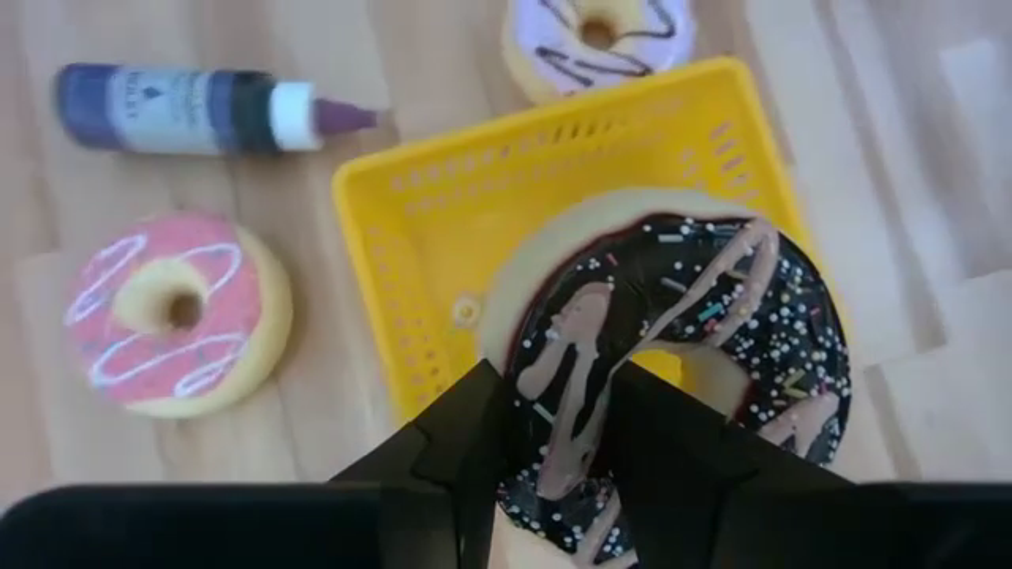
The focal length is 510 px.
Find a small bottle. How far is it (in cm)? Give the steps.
Position in the image: (188, 109)
Edges: (214, 155), (217, 70)
Span in pixels = √((217 - 214)² + (155 - 70)²) = 85 px
Real span ≈ 3.3 cm
Depth = focal length · real span / span in pixels = 510 · 3.3 / 85 = 19.8 cm
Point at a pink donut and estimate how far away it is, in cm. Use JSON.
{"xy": [174, 316], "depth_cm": 20.4}
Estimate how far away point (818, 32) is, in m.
0.247
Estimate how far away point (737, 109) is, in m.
0.189
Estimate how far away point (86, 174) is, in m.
0.223
